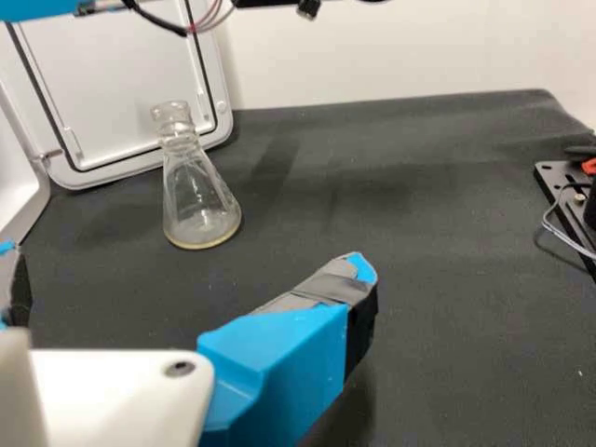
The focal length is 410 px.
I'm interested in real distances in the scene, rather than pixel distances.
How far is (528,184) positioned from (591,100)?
0.37m

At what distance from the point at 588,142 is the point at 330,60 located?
38.5 centimetres

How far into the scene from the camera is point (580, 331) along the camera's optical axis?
26.5 cm

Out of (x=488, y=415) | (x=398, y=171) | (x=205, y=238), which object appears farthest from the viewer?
(x=398, y=171)

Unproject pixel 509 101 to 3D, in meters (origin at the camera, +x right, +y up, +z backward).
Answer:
(0.319, 0.184, -0.629)

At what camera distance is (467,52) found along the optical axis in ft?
2.12

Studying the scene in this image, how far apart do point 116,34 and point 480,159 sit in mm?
450

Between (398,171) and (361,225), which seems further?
(398,171)

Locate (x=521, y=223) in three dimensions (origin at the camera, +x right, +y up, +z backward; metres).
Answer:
(0.197, 0.002, -0.369)

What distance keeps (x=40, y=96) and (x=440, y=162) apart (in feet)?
1.54

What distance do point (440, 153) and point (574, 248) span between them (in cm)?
21.8

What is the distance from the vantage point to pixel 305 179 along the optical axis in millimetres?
502

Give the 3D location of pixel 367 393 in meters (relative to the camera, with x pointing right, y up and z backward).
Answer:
(0.042, -0.099, -0.248)

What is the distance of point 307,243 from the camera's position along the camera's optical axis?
1.272 feet

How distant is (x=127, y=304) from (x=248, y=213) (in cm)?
15.6

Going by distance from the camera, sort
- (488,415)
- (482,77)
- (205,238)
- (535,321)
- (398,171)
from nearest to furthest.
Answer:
1. (488,415)
2. (535,321)
3. (205,238)
4. (398,171)
5. (482,77)

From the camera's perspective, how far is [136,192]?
21.07 inches

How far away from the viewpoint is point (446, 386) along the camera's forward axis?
24.4 cm

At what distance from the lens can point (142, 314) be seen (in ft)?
1.10

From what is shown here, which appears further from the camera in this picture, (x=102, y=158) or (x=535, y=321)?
(x=102, y=158)

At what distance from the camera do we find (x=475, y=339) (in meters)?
0.27

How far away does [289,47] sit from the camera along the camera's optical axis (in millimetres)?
685

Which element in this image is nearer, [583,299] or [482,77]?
[583,299]
